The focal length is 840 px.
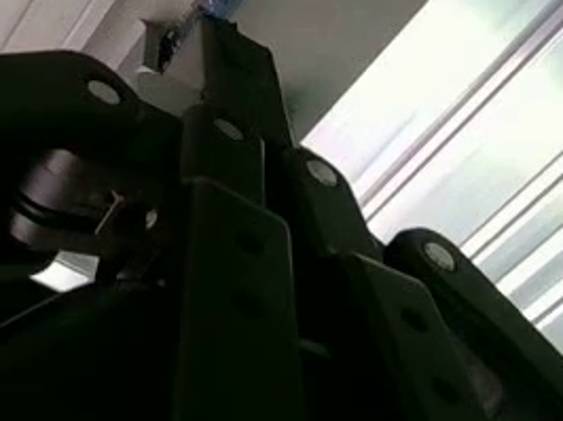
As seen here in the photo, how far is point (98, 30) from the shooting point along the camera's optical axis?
22.5 cm

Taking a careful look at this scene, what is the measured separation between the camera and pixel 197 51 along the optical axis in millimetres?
153

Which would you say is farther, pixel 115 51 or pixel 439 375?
pixel 115 51

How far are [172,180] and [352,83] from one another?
14.2cm

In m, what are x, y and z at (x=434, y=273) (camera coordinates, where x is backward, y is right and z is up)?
(-0.125, 0.021, -0.009)

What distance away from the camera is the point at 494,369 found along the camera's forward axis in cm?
11.9

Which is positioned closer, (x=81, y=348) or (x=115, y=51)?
(x=81, y=348)

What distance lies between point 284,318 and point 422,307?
23 millimetres

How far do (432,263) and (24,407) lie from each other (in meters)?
0.071

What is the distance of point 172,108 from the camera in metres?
0.134

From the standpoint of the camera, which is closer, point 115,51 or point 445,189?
point 115,51

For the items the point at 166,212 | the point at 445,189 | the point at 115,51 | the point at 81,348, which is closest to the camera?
the point at 81,348

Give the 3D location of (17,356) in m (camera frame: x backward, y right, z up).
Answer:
(-0.077, -0.025, -0.014)

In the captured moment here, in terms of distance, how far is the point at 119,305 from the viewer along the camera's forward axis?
0.090 m

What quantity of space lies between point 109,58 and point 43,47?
2.0 centimetres

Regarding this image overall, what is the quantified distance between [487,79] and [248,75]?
124mm

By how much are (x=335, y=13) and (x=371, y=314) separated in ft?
0.480

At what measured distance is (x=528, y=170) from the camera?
27.6cm

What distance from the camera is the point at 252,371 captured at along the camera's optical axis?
8.1 centimetres

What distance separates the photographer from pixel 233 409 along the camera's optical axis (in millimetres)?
76

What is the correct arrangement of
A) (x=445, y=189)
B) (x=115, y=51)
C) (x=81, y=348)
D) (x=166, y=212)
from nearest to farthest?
1. (x=81, y=348)
2. (x=166, y=212)
3. (x=115, y=51)
4. (x=445, y=189)

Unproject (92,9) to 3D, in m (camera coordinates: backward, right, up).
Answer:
(-0.211, -0.049, 0.052)

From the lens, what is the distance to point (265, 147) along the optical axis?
13.3 cm
